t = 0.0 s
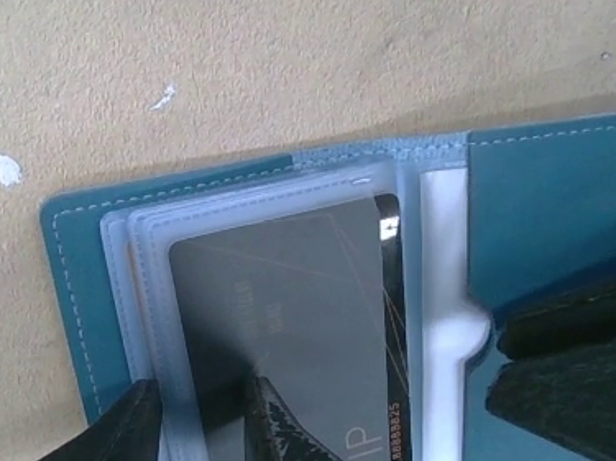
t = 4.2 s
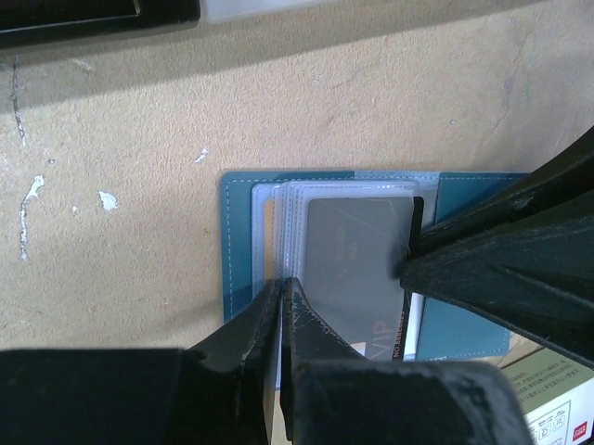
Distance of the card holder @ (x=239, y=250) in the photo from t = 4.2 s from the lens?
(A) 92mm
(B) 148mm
B
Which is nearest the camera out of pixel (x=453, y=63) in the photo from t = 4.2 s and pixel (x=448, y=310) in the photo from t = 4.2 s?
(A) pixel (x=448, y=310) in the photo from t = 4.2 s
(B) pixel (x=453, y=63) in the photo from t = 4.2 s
B
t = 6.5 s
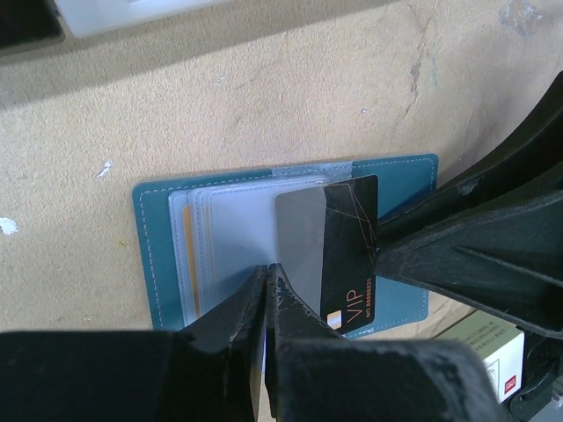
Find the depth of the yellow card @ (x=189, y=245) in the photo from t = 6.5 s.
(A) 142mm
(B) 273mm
A
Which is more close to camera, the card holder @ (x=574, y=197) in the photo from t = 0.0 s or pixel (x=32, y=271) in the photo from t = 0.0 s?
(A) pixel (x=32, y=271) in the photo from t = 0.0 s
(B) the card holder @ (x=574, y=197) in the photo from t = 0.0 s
A
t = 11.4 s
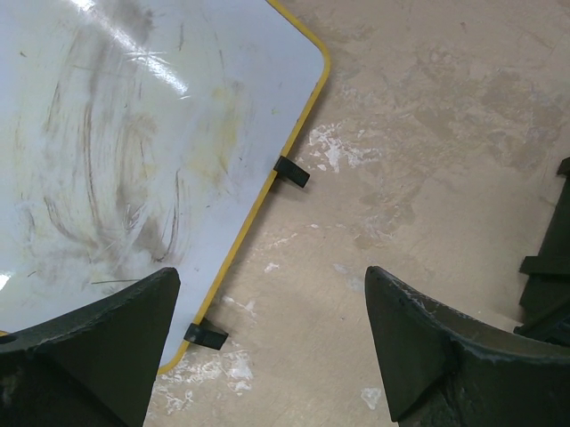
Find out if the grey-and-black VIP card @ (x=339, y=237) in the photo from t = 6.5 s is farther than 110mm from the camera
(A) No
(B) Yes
B
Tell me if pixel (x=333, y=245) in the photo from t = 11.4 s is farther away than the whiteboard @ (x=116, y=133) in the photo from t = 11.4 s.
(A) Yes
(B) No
A
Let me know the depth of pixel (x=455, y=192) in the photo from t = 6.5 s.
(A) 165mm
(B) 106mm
A
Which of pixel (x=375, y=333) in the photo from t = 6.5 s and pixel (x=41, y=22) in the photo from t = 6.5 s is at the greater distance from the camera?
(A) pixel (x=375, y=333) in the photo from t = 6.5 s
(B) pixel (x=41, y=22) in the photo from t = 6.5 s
A
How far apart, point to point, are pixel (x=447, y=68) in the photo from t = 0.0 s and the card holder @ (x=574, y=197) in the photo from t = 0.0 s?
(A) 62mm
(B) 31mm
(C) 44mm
C
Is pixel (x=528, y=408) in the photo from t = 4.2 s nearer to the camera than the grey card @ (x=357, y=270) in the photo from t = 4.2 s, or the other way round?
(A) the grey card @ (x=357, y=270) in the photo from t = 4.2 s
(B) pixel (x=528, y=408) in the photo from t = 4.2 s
A
